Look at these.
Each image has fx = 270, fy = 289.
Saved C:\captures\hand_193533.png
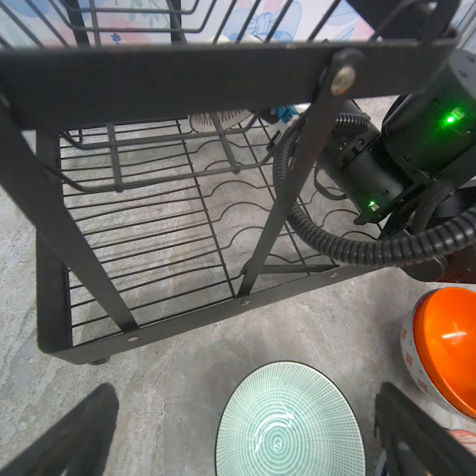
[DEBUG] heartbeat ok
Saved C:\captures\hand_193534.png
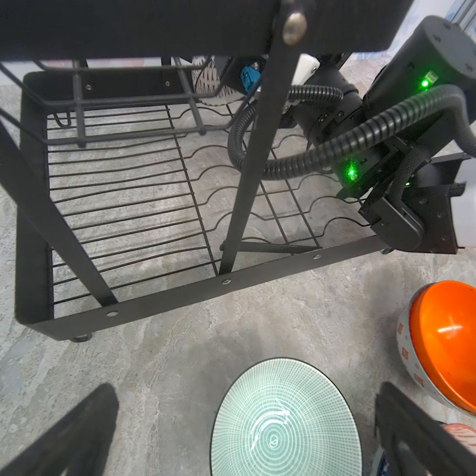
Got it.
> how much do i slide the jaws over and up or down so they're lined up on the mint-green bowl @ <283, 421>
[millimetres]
right by 35 millimeters, down by 150 millimeters
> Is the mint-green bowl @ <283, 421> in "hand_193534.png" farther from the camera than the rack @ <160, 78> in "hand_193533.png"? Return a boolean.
true
